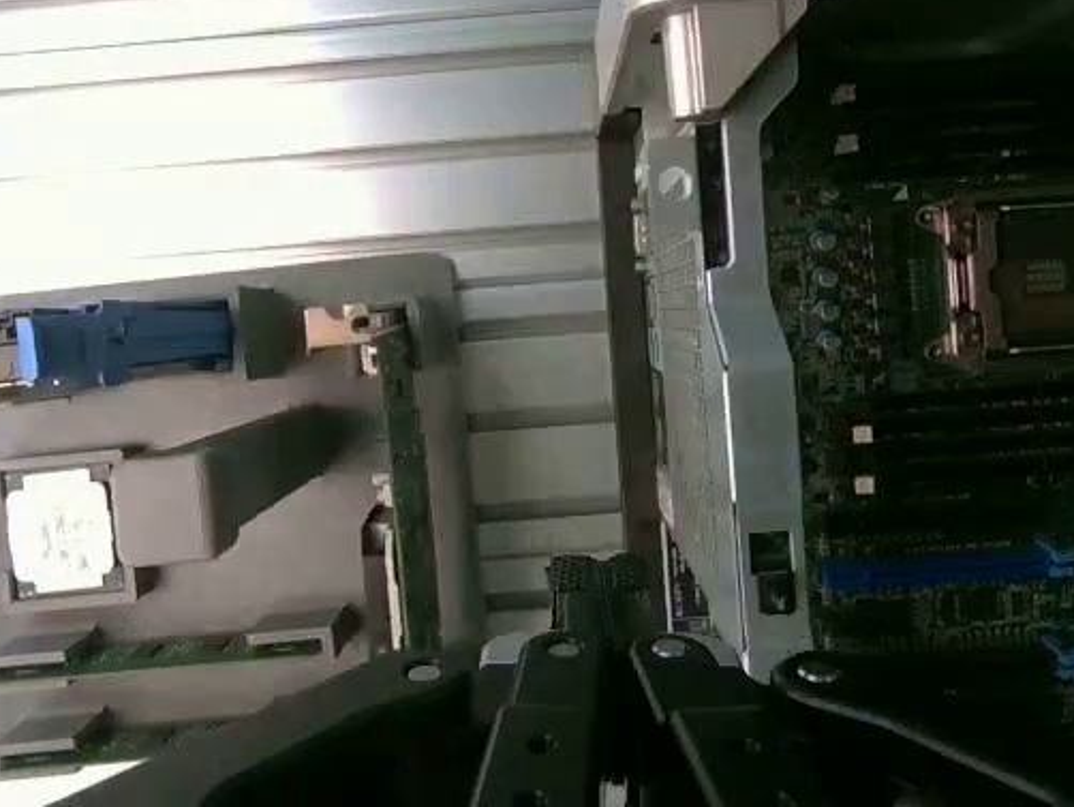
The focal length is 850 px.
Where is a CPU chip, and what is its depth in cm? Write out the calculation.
Location: (63, 531)
Endpoints: (54, 469), (66, 590)
Span in pixels = sqrt((66 - 54)^2 + (590 - 469)^2) = 122 px
Real span ≈ 5.1 cm
Distance from the camera = focal length * real span / span in pixels = 850 * 5.1 / 122 = 35.5 cm
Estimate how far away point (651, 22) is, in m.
0.217
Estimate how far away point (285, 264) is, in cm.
36.8
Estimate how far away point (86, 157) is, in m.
0.372
